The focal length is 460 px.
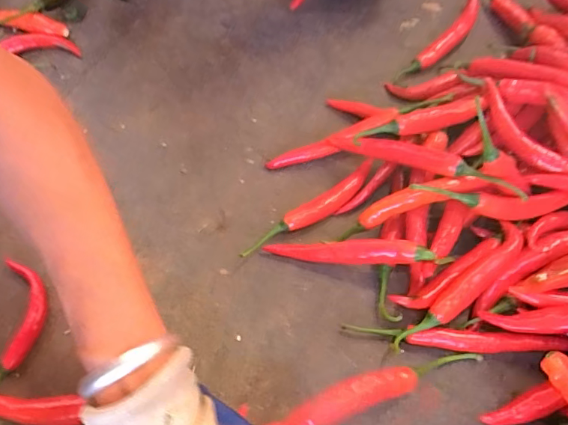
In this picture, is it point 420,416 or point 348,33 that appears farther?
point 348,33

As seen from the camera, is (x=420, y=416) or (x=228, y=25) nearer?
(x=420, y=416)

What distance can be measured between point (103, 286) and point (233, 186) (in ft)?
0.682

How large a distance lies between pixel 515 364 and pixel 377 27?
0.389 meters

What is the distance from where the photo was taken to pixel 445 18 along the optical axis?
0.545 m

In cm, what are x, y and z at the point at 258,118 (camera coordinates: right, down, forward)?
(-2.6, -9.6, 47.5)

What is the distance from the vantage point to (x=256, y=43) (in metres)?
0.531

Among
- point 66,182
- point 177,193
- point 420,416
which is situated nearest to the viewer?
point 66,182

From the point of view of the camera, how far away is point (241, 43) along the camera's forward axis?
53.3 cm

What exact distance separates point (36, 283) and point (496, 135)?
16.37 inches

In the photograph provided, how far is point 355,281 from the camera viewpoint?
387mm

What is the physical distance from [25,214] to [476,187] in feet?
1.066

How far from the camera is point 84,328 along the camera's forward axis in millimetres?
236

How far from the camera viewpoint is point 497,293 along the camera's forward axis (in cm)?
36.3

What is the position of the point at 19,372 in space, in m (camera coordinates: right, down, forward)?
(-0.211, 0.127, 0.351)

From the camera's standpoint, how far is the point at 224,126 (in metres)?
0.474

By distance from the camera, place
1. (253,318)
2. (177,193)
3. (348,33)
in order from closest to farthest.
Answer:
(253,318), (177,193), (348,33)

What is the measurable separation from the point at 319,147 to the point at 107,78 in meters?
0.261

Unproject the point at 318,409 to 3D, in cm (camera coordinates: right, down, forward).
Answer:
(2.3, 13.6, 31.1)

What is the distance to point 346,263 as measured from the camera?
0.382 m

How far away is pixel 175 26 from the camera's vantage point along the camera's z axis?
0.547 metres

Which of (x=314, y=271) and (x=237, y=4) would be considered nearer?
(x=314, y=271)

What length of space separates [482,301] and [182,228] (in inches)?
10.18
